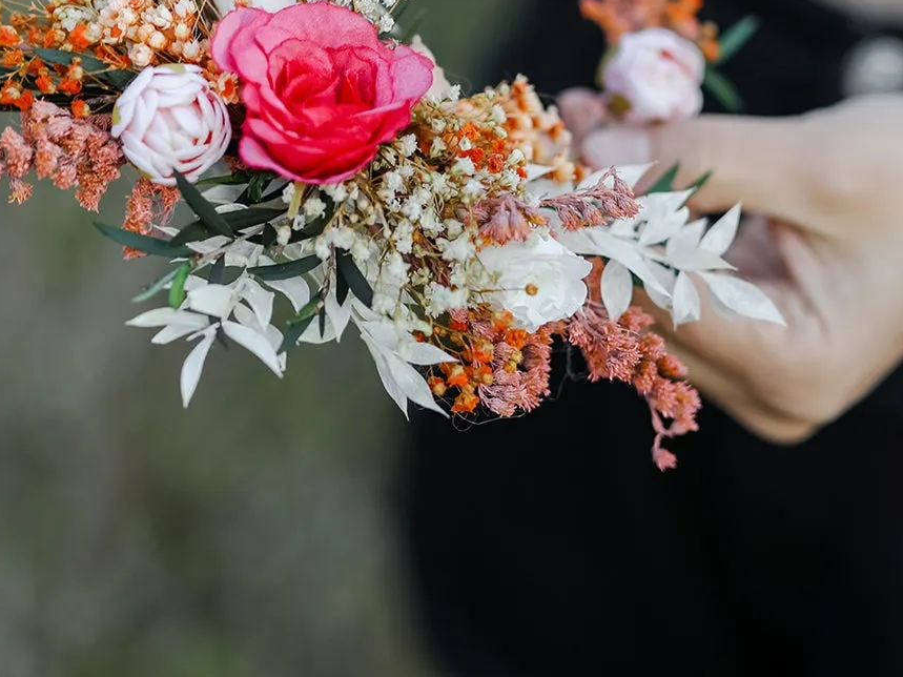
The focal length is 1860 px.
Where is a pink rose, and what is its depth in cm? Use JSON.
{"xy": [317, 89], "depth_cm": 44.6}
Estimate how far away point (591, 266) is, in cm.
48.0
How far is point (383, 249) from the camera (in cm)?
47.0
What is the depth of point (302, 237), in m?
0.48
